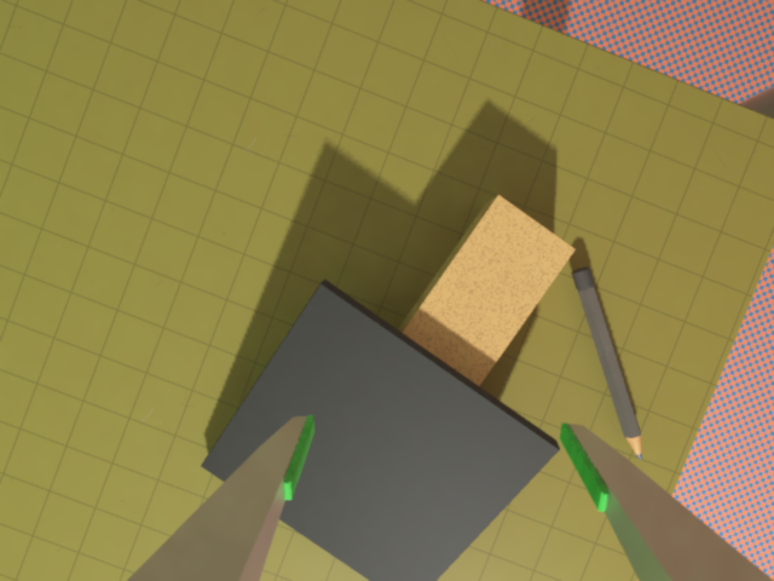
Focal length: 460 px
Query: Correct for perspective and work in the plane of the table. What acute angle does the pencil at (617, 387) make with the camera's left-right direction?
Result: 72 degrees
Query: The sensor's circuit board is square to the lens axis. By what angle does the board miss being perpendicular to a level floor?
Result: 88 degrees
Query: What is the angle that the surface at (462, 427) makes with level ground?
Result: 14 degrees
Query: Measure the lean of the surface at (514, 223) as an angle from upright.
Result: 90 degrees
